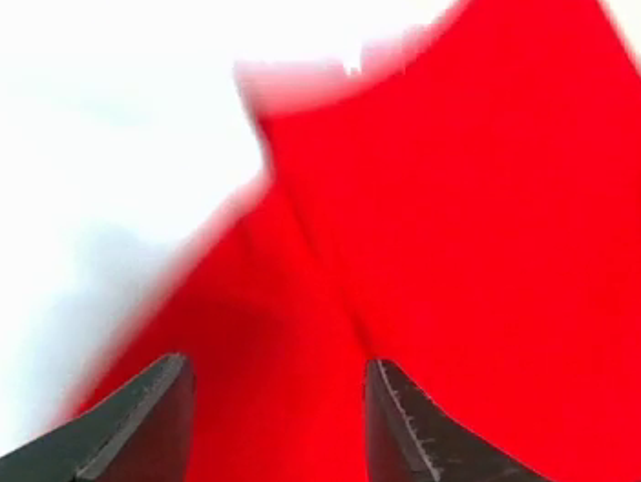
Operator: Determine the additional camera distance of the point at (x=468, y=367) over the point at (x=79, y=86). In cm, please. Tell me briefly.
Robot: Just about 4 cm.
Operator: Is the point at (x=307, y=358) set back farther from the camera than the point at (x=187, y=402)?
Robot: Yep.
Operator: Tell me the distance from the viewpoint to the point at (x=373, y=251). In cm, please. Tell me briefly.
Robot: Somewhere near 21 cm.
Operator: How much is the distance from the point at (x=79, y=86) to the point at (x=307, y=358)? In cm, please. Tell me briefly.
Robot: Looks like 10 cm.
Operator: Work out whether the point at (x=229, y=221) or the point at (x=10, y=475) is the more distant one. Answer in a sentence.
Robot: The farther one is the point at (x=229, y=221).
